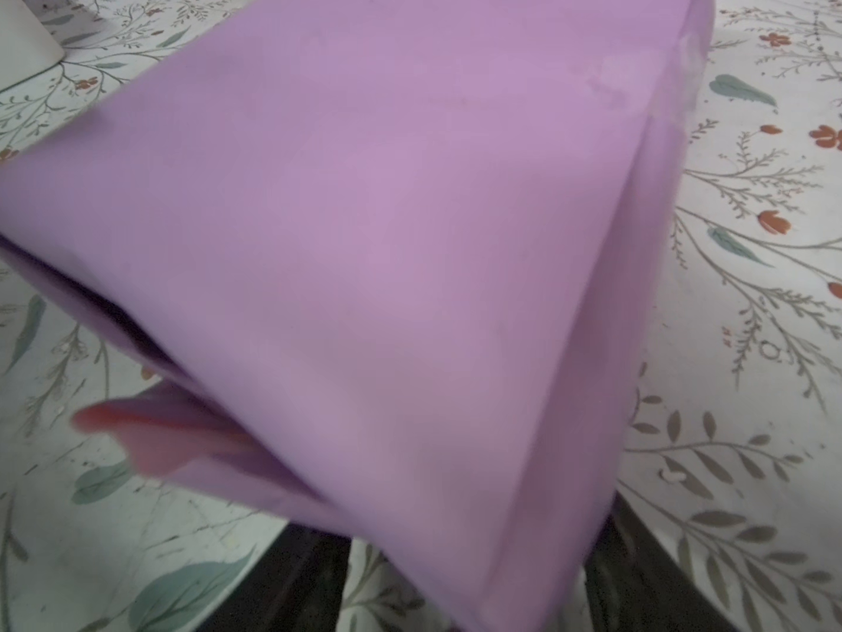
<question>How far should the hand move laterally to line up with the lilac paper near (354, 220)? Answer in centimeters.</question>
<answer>1.9 to the left</answer>
